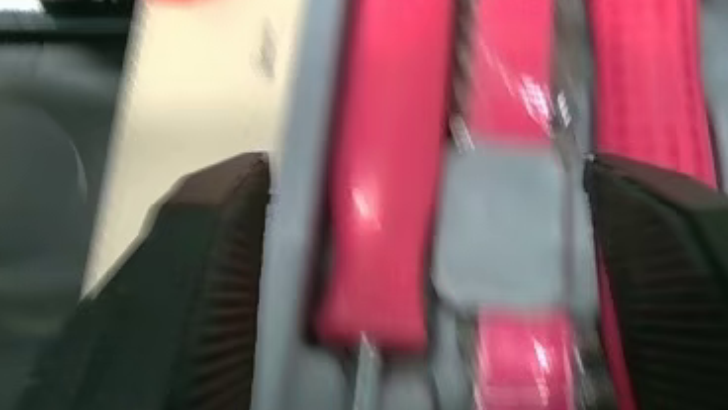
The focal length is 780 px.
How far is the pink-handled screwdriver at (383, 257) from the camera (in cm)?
14.6
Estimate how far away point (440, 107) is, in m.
0.152
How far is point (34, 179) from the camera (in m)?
0.288
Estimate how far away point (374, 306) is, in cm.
13.6
